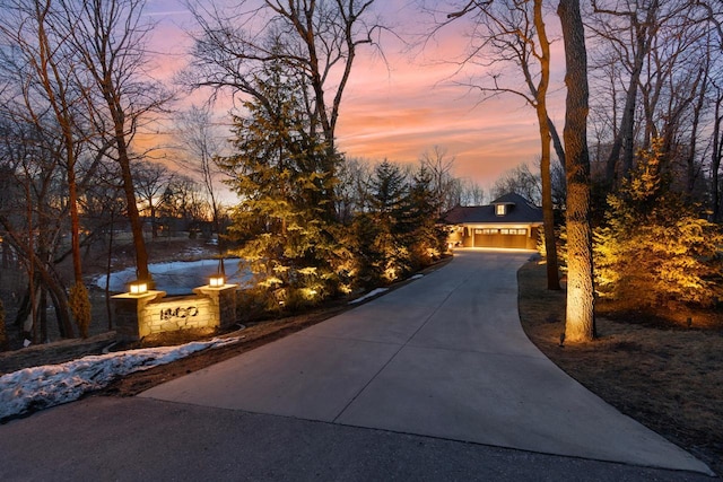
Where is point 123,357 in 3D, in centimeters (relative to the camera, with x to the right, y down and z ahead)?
(-320, 156, 476)

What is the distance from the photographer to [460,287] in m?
11.9

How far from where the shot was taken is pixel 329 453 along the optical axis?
269cm

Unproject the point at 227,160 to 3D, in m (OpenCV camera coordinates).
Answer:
(-3.31, -1.98, 8.75)

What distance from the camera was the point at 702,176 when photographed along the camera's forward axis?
88.6 ft

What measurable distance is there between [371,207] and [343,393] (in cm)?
1187

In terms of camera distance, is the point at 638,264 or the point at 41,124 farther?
the point at 41,124

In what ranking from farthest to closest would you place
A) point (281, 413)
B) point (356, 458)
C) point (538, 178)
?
point (538, 178) → point (281, 413) → point (356, 458)

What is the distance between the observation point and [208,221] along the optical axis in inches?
1667

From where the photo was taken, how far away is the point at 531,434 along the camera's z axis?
2988mm

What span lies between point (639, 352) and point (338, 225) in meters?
7.09

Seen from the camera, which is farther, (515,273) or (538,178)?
(538,178)

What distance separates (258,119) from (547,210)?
9057 mm

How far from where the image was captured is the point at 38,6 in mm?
8695

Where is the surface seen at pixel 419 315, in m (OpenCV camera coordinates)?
(1.29, 1.65, 7.83)

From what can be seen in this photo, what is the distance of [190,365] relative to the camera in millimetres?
4730

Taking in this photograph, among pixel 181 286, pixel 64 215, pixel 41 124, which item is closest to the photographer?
pixel 41 124

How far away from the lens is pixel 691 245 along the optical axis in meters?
6.85

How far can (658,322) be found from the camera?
6629 millimetres

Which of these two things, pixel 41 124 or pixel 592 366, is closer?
pixel 592 366

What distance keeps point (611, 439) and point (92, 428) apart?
4.37 metres

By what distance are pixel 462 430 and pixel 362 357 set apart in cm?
217

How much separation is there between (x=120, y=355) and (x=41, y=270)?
31.9 ft
